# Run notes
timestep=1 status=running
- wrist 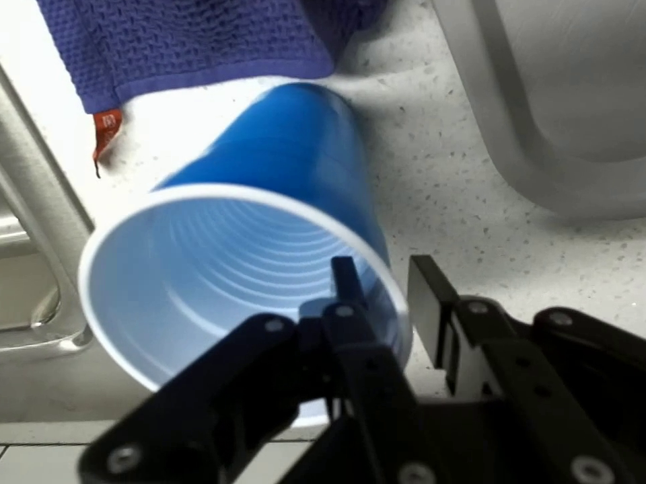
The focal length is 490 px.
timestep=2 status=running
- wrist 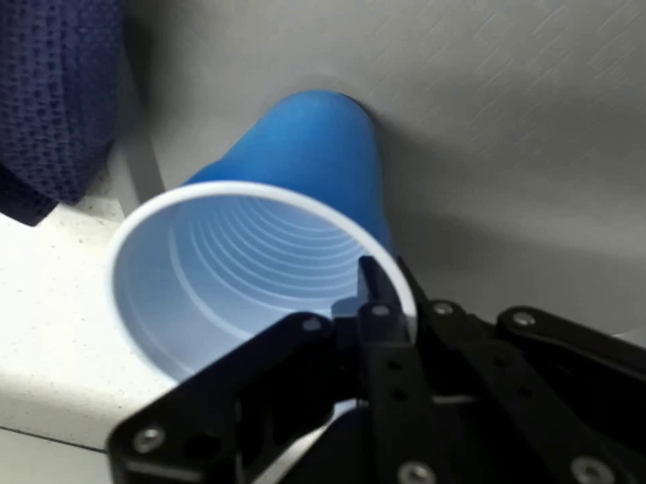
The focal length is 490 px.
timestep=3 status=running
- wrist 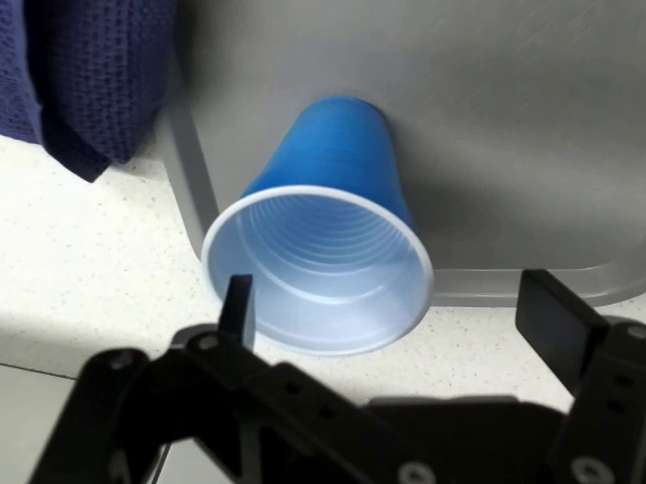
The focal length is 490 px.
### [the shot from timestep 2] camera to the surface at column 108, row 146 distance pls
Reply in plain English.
The distance between the lens and the surface at column 108, row 146 is 22.2 cm.

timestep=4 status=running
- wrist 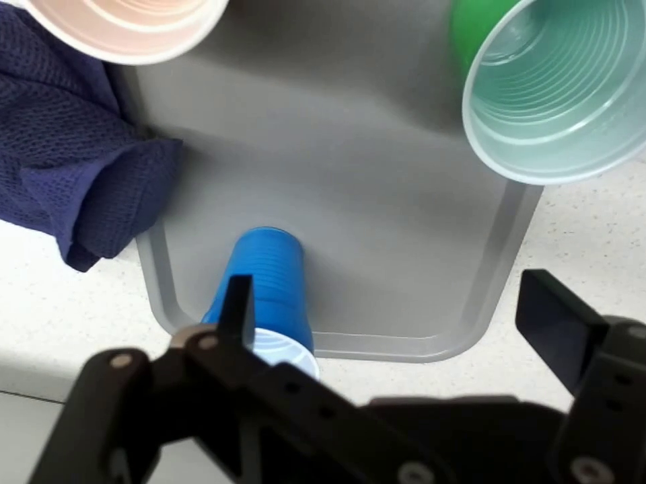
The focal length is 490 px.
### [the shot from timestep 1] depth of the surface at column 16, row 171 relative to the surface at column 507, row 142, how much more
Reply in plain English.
Depth-wise, the surface at column 16, row 171 exceeds the surface at column 507, row 142 by 5.4 cm.

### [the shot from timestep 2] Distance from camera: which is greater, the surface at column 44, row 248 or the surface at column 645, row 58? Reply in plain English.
Seen from the camera, of the surface at column 44, row 248 and the surface at column 645, row 58 the further one is the surface at column 44, row 248.

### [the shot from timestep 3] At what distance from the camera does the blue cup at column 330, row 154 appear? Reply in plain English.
The range from the camera to the blue cup at column 330, row 154 is 18.9 cm.

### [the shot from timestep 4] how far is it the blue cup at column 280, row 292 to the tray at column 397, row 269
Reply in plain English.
The straight-line distance between the blue cup at column 280, row 292 and the tray at column 397, row 269 is 13.3 cm.

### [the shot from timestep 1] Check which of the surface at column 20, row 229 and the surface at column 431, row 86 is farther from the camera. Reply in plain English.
Checking the surface at column 20, row 229 against the surface at column 431, row 86, the farther from the camera turns out to be the surface at column 20, row 229.

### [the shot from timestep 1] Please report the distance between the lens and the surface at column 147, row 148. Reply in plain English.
The z-distance from the camera to the surface at column 147, row 148 is 24.0 cm.

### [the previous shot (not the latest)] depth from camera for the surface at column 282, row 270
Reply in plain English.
Looking through the camera, the surface at column 282, row 270 is about 21.5 cm away.

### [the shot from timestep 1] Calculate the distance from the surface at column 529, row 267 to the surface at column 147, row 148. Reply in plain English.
The vector from the surface at column 529, row 267 to the surface at column 147, row 148 has a length of 20.1 cm.

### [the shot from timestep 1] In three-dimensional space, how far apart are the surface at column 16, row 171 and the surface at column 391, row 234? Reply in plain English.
The actual distance between the surface at column 16, row 171 and the surface at column 391, row 234 is close to 20.4 cm.

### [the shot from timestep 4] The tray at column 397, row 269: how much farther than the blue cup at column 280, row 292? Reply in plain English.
Behind the blue cup at column 280, row 292, at a greater camera distance, sits the tray at column 397, row 269, by 9.6 cm.

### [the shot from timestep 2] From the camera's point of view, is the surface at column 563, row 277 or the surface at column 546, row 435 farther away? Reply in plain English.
Of the two, the surface at column 546, row 435 and the surface at column 563, row 277, the farther is the surface at column 563, row 277.

